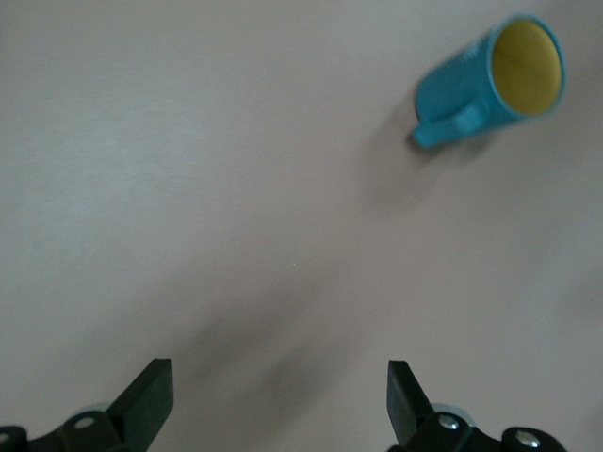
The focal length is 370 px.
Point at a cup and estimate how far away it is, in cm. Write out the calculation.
Pixel: (505, 80)
Edge pixels: (473, 44), (497, 127)
Apparent size = √((497 - 473)² + (127 - 44)²) = 86 px
Actual size ≈ 6.8 cm
Depth = focal length × actual size / apparent size = 370 × 6.8 / 86 = 29.3 cm
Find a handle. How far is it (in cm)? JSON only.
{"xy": [465, 121], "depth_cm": 28.1}
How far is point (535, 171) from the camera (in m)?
0.41
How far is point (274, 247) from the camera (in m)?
0.31
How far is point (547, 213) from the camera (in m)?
0.42
